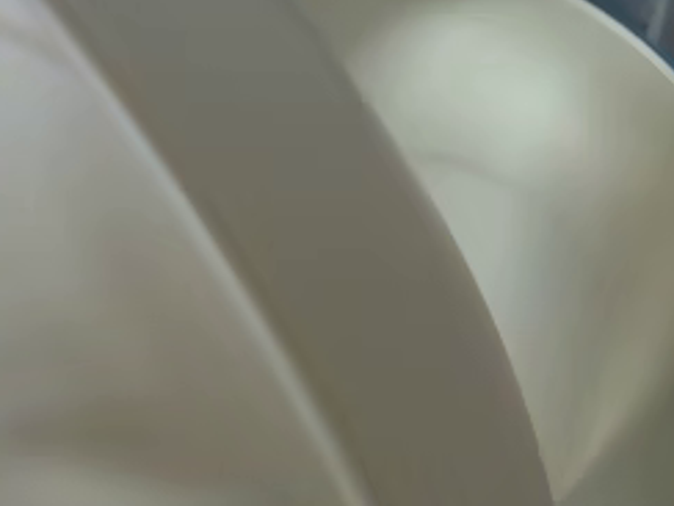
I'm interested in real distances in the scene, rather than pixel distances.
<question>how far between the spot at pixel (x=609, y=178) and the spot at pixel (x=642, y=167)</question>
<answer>Approximately 1.0 centimeters.</answer>
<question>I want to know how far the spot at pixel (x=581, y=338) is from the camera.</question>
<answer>It's 23.1 centimeters away.</answer>
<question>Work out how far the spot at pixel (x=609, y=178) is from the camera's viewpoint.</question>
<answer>Roughly 21.9 centimeters.</answer>
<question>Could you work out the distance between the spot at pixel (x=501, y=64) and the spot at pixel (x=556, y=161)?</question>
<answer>Looks like 2.9 centimeters.</answer>
